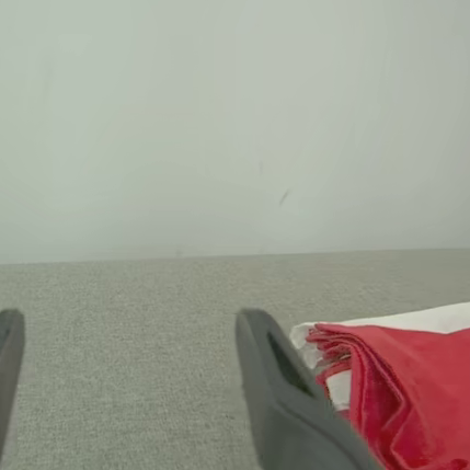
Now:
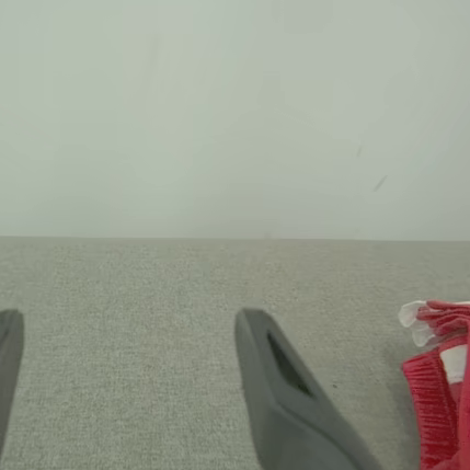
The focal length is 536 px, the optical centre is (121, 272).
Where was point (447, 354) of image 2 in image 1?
[333, 380]
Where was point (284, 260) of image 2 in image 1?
[185, 281]
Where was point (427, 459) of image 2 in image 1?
out of view
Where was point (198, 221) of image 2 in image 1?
[107, 242]
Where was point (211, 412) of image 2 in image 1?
[103, 456]
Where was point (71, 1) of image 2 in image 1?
out of view
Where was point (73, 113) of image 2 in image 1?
out of view
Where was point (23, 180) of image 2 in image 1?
out of view
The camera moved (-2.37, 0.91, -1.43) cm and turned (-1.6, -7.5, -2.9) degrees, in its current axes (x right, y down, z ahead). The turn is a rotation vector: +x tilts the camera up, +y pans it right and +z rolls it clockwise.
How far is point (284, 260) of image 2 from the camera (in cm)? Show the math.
In image 1: (185, 281)
Lens distortion: small
Corrected for the turn = (185, 281) rotated by (1.6, 7.5, 2.9) degrees = (257, 271)
Shift in x = 257 − 284 = -27 px
Pixels from centre = 257 − 121 = 136 px
Depth = (focal length × move right − pixels from centre × move ahead) ÷ shift = (536 × (-2.37) − 136 × (-1.43)) ÷ (-27) = (-1270.32 − (-194.48)) ÷ (-27) = -1075.84 ÷ (-27) = 39.8 cm
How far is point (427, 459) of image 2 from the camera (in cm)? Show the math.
In image 1: out of view, so can't triangulate
Depth by eye ≈ 21.9 cm
